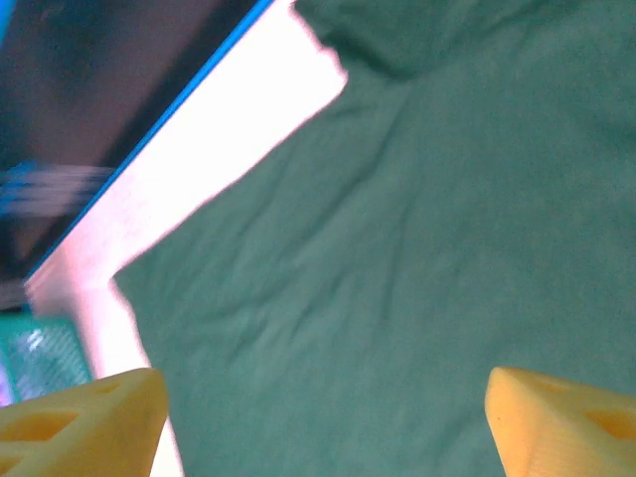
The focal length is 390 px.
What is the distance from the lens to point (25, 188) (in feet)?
1.43

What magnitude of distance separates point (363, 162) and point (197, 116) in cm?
18.4

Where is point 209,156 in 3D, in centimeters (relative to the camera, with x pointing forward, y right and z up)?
(36.3, -10.3, 8.0)

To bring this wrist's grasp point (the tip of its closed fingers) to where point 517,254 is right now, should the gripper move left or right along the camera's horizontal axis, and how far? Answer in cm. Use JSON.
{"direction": "right", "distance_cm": 11.3}

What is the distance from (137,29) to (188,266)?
0.22 m

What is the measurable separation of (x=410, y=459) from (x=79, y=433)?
0.899ft

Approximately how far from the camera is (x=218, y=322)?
15.28 inches

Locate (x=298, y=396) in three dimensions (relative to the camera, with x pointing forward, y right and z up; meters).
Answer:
(0.337, -0.018, -0.133)

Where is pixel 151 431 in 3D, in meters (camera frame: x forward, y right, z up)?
(0.087, -0.038, -0.043)

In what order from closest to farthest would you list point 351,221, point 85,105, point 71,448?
point 71,448
point 351,221
point 85,105

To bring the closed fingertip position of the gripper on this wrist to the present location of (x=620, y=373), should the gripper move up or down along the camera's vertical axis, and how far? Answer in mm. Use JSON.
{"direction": "down", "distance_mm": 34}

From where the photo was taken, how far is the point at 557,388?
0.08 meters

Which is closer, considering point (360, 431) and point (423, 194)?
point (423, 194)

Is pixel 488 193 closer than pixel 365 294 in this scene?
Yes

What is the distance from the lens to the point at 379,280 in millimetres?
278

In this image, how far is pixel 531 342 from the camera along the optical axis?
0.740 ft

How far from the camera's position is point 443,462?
267mm

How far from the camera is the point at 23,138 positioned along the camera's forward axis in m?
0.36

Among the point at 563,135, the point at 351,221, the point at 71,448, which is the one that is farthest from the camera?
the point at 351,221

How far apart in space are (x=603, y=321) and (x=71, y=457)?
0.24 metres

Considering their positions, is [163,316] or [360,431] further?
[163,316]

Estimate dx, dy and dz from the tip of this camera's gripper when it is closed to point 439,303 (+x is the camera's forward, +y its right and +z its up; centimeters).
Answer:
(16.1, 7.7, -0.5)

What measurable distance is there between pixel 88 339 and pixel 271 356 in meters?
0.37

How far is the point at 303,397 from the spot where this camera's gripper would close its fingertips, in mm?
260

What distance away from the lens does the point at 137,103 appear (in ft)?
1.24

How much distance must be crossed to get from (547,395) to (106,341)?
581mm

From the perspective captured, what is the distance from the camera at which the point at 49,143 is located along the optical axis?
38.3cm
